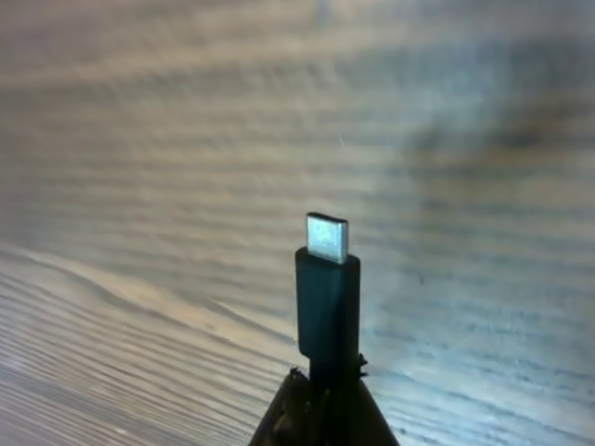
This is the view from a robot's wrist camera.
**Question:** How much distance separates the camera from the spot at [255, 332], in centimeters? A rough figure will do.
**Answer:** ~18 centimeters

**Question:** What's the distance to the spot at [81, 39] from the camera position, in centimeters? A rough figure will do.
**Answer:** ~17 centimeters

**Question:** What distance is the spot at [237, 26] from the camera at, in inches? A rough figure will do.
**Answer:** ~6 inches

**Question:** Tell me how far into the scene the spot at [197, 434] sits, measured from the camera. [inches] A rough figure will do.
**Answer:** ~8 inches

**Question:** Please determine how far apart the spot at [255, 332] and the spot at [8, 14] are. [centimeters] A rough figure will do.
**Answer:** ~14 centimeters

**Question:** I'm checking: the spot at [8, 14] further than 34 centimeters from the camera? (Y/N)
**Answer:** N

